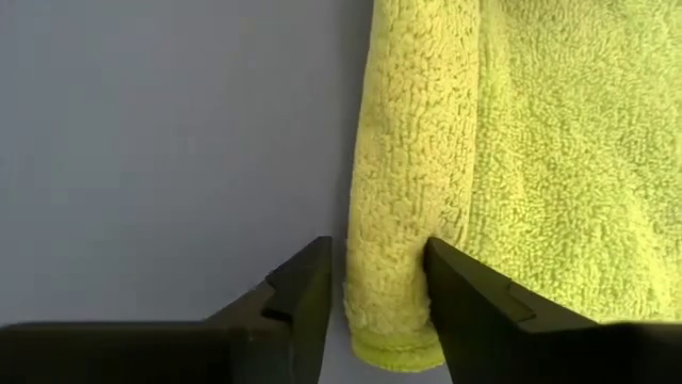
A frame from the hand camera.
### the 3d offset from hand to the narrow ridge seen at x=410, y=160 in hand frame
right: 0.9 cm; up: 3.0 cm; forward: 0.1 cm

